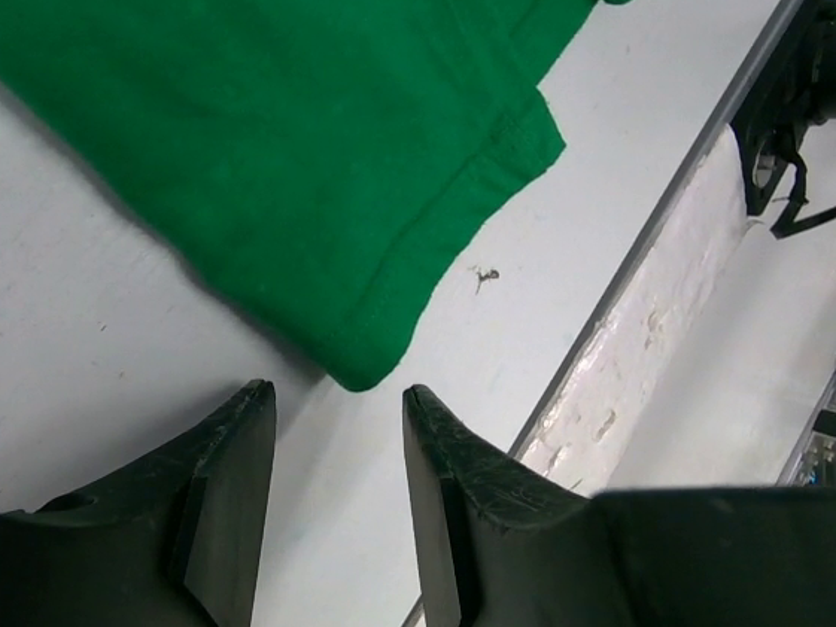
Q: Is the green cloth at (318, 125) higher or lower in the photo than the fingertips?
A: higher
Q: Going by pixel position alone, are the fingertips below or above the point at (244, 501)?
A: above
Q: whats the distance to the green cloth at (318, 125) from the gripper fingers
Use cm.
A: 6.6 cm
